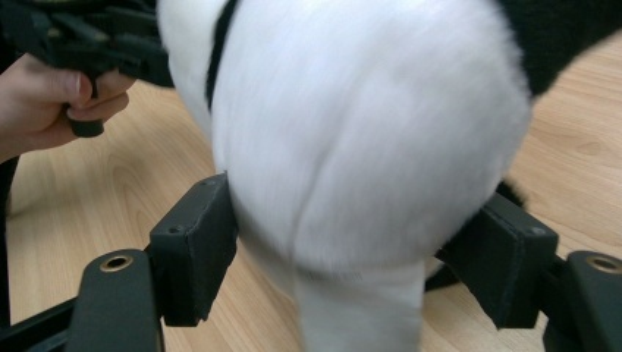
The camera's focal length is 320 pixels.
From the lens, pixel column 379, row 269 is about ninety-nine millimetres away.
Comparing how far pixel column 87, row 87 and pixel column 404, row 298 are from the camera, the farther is pixel column 87, row 87.
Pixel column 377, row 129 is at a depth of eighty-two millimetres.
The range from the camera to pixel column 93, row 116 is two hundred forty-nine millimetres.
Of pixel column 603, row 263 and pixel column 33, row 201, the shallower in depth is pixel column 603, row 263.
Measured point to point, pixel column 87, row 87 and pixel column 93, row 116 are thirty-nine millimetres apart.
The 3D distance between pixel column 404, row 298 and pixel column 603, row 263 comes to fifty-four millimetres.
